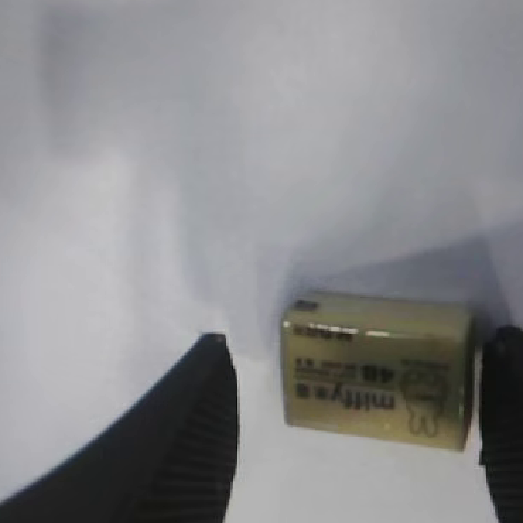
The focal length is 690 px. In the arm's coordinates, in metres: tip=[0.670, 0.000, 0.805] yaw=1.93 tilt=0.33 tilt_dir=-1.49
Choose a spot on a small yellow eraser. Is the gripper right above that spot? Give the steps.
Small yellow eraser: at (378, 375)
Where the gripper would land: (356, 351)
Offset right in the picture ≈ 0.006 m
Offset up in the picture ≈ 0.002 m
Picture right, in the arm's axes = (cos(yaw), sin(yaw)) = (cos(1.93), sin(1.93)) = (-0.352, 0.936)
Picture up, in the arm's axes = (-sin(yaw), cos(yaw)) = (-0.936, -0.352)
Move = offset right * picture right + offset up * picture up = 0.006 * (-0.352, 0.936) + 0.002 * (-0.936, -0.352) = (-0.004, 0.005) m
Target = tip + move = (0.670, 0.000) + (-0.004, 0.005) = (0.666, 0.005) m
Distance to move = sqrt((-0.004)^2 + 0.005^2) = 0.006 m
Lined up (within 0.02 m)? 0.006 < 0.02, so yes
